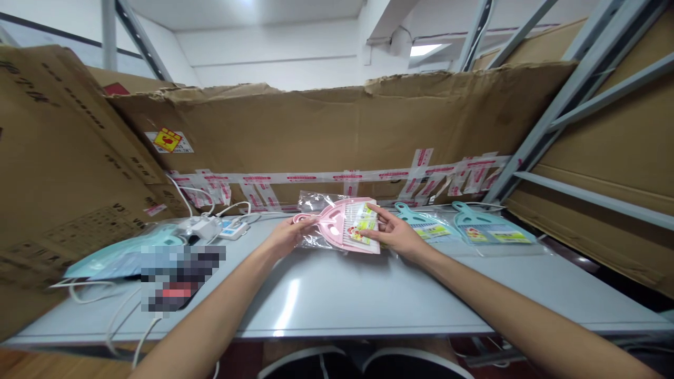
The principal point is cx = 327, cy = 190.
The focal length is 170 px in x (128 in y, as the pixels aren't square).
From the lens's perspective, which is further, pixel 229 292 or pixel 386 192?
pixel 386 192

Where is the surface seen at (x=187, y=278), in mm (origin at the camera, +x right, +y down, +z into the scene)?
(-319, 267, 383)

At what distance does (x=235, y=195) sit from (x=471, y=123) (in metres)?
0.708

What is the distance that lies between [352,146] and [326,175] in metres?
0.124

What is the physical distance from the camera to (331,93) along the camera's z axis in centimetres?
34.5

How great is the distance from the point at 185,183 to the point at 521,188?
1045 mm

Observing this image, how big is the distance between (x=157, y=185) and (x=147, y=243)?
0.763 ft

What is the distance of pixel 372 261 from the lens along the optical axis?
403 mm

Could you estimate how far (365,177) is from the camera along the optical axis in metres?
0.487

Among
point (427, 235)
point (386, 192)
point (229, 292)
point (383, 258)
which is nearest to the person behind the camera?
point (229, 292)

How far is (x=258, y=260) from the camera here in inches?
12.89

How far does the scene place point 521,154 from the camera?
447mm

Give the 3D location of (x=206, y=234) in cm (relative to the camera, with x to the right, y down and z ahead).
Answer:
(-34.7, 16.8, 48.3)

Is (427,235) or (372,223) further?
(427,235)

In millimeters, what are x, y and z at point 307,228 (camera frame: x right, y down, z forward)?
(-49, 132, 433)

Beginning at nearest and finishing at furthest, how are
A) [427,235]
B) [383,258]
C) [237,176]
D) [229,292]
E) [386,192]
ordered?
[229,292] → [383,258] → [427,235] → [237,176] → [386,192]

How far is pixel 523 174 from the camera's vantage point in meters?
0.480

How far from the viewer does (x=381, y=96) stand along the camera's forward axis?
35.1 cm

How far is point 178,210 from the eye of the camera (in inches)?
23.86

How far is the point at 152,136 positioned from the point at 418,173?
727 millimetres

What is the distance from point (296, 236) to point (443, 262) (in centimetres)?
29.8

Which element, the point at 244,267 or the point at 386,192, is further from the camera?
the point at 386,192

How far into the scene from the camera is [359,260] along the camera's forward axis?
0.407 m
